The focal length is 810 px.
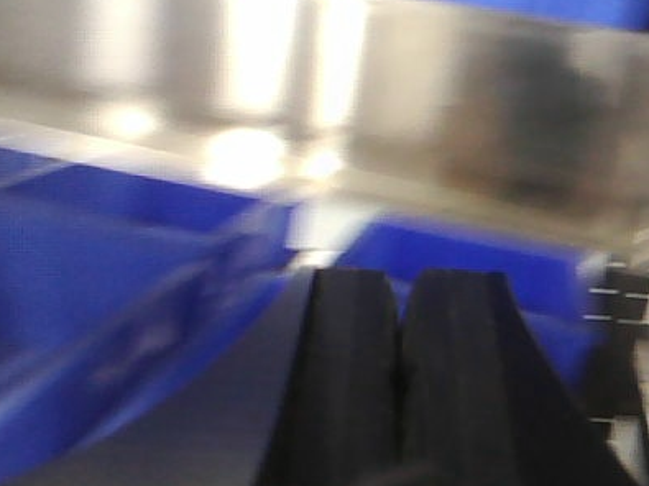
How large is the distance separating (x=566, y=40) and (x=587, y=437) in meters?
0.285

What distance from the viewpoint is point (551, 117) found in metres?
0.351

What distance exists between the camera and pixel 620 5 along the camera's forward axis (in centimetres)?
37.7

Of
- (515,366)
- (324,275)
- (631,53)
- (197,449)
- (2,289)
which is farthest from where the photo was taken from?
(2,289)

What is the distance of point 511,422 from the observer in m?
0.085

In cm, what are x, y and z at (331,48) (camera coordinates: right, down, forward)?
(0.3, -8.8, 36.2)

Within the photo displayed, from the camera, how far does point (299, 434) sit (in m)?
0.087

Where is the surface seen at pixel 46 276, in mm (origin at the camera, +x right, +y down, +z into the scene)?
(-321, 37, 985)

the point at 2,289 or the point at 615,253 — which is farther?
the point at 2,289

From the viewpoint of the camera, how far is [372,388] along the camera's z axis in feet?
0.312

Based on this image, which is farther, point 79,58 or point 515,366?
point 79,58

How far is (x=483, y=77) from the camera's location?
35.1 cm

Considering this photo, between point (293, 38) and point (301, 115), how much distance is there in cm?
3.7

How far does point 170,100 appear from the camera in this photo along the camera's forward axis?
1.297ft

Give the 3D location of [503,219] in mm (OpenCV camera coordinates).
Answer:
(83, -11, 372)

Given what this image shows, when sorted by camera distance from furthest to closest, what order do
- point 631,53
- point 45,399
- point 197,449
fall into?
point 45,399, point 631,53, point 197,449

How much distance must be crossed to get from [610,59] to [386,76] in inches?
3.87

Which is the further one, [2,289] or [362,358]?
[2,289]

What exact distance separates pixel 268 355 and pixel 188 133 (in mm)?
317

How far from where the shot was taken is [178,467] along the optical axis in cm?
7.1

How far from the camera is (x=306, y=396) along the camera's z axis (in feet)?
0.305

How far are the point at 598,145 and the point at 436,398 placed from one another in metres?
0.290

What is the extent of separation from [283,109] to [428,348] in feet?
0.966
